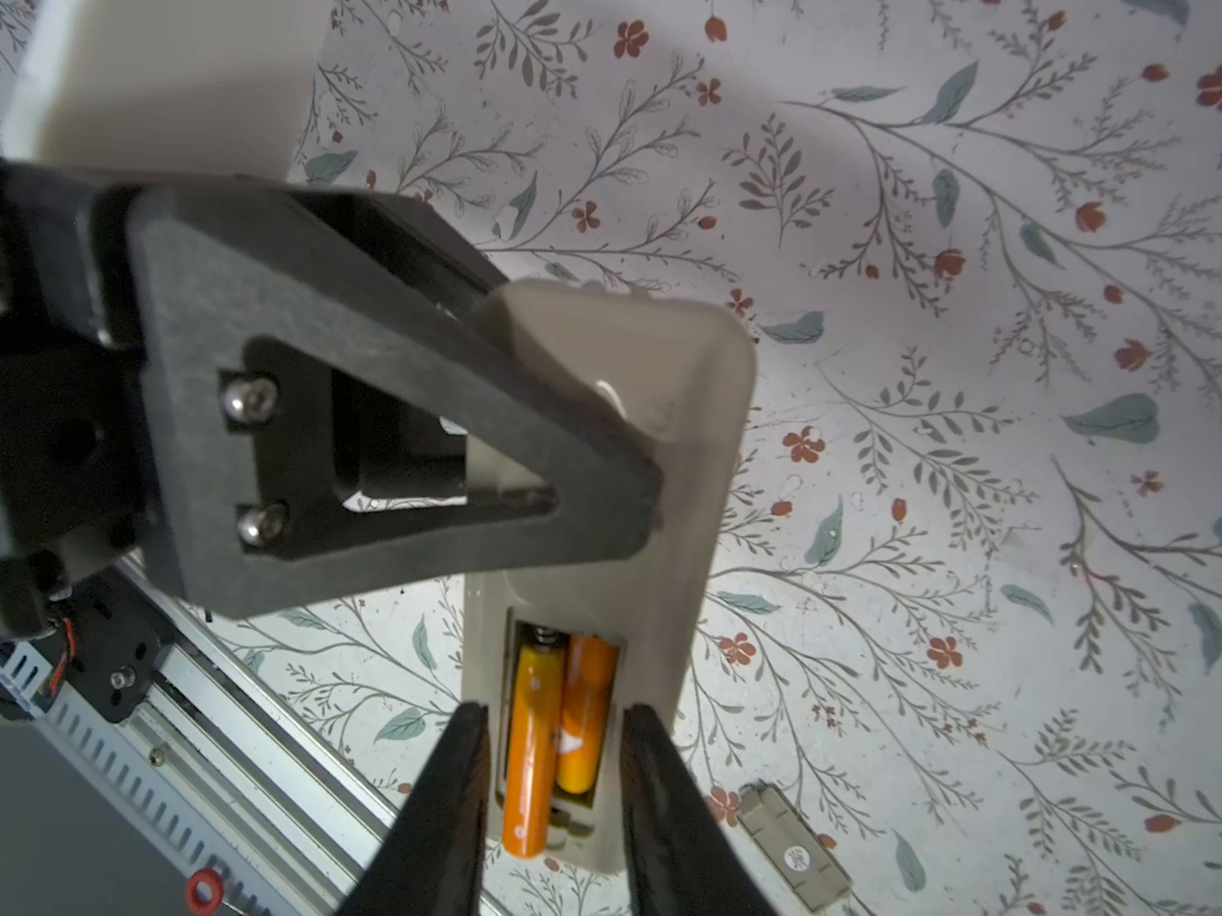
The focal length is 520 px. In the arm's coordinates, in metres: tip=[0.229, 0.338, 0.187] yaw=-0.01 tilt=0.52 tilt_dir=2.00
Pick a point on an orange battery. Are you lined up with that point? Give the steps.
Orange battery: at (589, 655)
Where the gripper would land: (564, 701)
Gap right in the image ~ 0.006 m
Gap up in the image ~ 0.011 m
Image right, in the arm's axes = (cos(yaw), sin(yaw)) = (cos(-0.01), sin(-0.01)) = (1.000, -0.010)
Image up, in the arm's axes = (-sin(yaw), cos(yaw)) = (0.010, 1.000)
Move = gap right * image right + gap up * image up = 0.006 * (1.000, -0.010) + 0.011 * (0.010, 1.000) = (0.006, 0.011) m
Goal = tip + move = (0.229, 0.338) + (0.006, 0.011) = (0.235, 0.349) m
Length of the move = sqrt(0.006**2 + 0.011**2) = 0.013 m
Lined up (within 0.02 m)? 0.013 < 0.02, so yes
